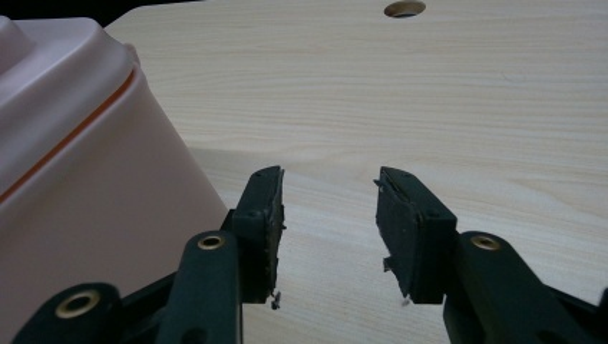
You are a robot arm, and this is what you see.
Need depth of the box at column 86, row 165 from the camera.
104 mm.
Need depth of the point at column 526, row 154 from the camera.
212 mm.
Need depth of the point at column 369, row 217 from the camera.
206 mm.
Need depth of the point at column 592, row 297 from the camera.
150 mm.
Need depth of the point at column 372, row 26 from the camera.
374 mm.
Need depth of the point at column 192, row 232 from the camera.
161 mm.
